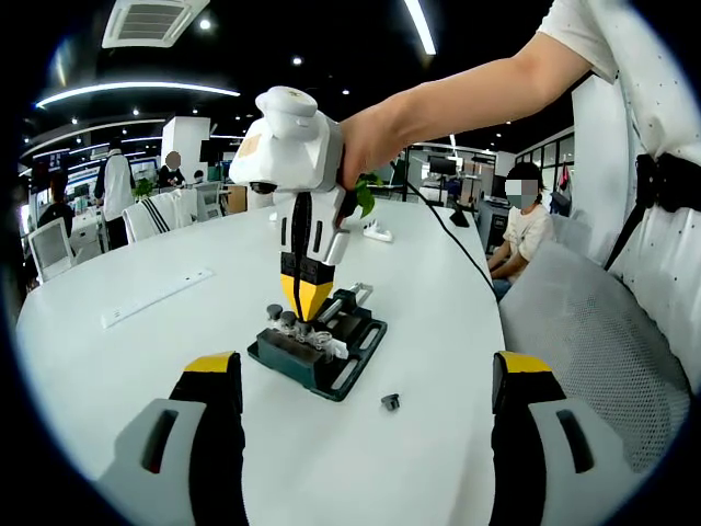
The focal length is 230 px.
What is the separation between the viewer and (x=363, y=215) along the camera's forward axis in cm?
78.3

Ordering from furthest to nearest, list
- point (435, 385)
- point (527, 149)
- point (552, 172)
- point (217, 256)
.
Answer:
point (527, 149)
point (552, 172)
point (217, 256)
point (435, 385)

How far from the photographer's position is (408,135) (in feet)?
0.61

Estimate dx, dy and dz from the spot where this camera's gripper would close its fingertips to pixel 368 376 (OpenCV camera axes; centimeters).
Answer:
(0.3, 7.7, 12.2)

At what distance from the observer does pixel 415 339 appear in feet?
1.00

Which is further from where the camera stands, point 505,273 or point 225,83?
point 225,83

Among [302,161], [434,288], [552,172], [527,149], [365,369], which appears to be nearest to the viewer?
[302,161]

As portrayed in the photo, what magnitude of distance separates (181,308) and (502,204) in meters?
3.28

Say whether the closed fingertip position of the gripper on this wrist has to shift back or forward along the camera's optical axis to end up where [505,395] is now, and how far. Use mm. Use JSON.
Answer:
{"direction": "back", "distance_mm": 51}

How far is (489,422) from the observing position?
16.6 cm

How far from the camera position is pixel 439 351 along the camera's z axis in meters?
0.28

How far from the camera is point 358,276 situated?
0.49 metres

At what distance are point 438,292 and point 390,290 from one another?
97mm

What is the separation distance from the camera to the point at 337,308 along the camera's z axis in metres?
0.31

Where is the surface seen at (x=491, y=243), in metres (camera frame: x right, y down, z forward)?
(1.528, -0.157, 2.453)

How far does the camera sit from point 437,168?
3.86m

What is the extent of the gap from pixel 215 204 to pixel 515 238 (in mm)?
3309

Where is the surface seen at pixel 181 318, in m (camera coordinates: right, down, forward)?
(-0.295, 0.100, 0.282)

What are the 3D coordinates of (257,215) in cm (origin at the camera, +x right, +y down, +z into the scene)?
(-52.7, -21.0, 107.2)

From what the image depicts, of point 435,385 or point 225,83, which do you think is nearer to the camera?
point 435,385

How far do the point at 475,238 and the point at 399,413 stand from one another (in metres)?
0.82

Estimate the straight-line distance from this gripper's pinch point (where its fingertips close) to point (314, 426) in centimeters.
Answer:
12.2

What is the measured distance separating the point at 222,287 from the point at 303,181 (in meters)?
0.35

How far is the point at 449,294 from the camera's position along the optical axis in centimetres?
43.3

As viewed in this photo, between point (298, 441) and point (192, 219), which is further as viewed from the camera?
point (192, 219)

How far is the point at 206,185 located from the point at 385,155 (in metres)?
3.20

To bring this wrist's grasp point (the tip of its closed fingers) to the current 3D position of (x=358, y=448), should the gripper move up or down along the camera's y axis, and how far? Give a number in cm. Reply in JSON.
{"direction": "down", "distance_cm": 10.9}
